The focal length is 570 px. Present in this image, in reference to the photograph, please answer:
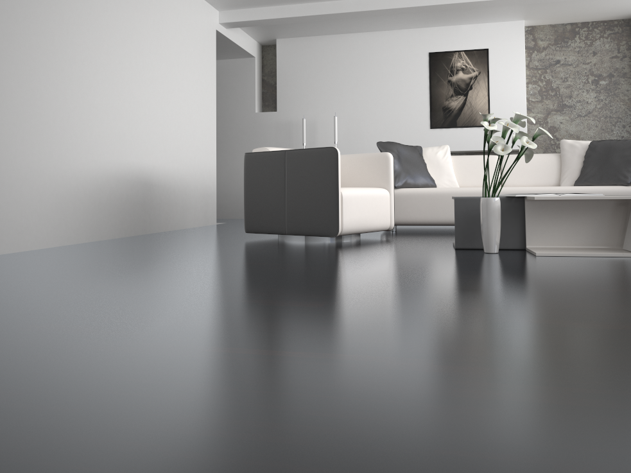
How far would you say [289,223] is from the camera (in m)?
4.04

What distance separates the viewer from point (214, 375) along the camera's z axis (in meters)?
1.11

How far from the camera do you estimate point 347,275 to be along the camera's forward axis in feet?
7.85

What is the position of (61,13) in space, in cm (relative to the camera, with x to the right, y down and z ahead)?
(-176, -154, 375)

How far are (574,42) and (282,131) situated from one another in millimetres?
3967

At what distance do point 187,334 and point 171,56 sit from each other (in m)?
4.48

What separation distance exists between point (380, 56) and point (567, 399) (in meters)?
6.88

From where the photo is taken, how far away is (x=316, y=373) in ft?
3.66

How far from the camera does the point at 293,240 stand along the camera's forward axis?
4.11 meters

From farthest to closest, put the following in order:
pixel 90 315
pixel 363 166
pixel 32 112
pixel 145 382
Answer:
1. pixel 363 166
2. pixel 32 112
3. pixel 90 315
4. pixel 145 382

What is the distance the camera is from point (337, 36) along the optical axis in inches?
292

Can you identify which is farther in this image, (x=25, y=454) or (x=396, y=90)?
(x=396, y=90)

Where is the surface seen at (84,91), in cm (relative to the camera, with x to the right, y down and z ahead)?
(-170, -106, 404)

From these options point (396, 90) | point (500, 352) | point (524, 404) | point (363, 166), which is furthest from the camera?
point (396, 90)

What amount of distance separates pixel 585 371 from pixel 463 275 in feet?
4.12

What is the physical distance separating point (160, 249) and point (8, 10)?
67.8 inches

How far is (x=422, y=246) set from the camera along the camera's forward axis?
144 inches

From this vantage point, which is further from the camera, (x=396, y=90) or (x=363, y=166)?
(x=396, y=90)

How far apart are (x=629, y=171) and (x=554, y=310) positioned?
365 cm

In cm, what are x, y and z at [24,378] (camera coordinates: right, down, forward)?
(-55, 27, 110)

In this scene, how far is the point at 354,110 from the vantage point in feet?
24.4

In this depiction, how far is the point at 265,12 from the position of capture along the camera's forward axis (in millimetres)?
6261

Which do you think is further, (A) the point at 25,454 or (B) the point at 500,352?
(B) the point at 500,352
